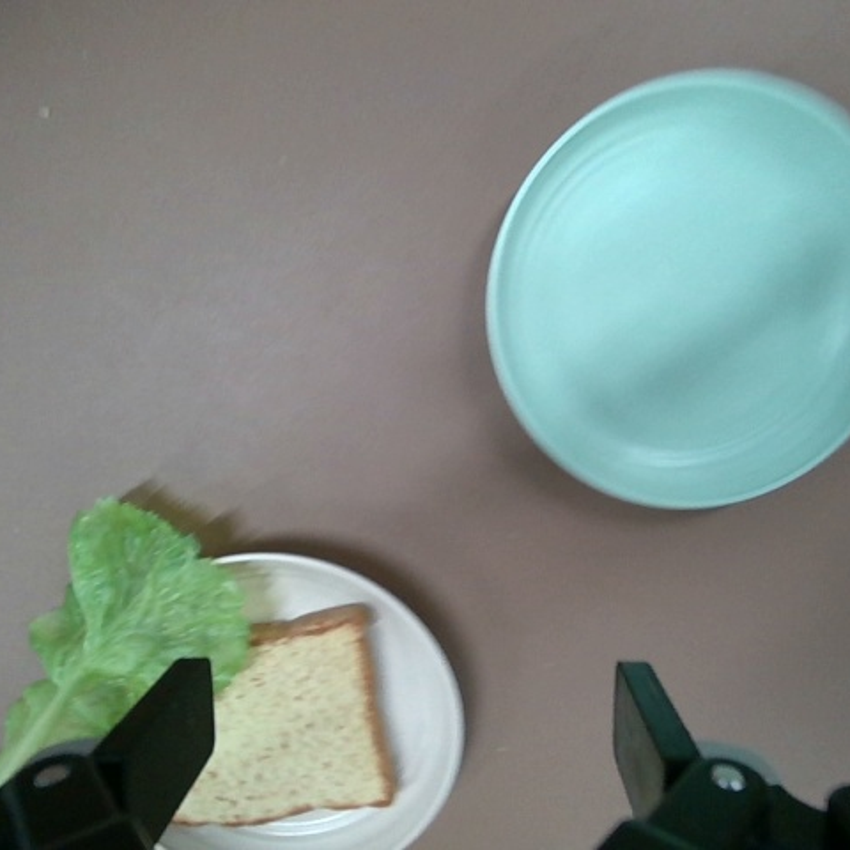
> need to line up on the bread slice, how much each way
Left 7.7 cm, then down 12.0 cm.
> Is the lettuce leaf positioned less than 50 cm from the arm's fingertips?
Yes.
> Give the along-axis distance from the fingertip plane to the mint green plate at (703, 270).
18.5 cm.
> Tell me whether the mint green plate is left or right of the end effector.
Right.
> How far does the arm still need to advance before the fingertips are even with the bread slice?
18.5 cm.
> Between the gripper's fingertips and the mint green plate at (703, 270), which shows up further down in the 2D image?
The gripper's fingertips.
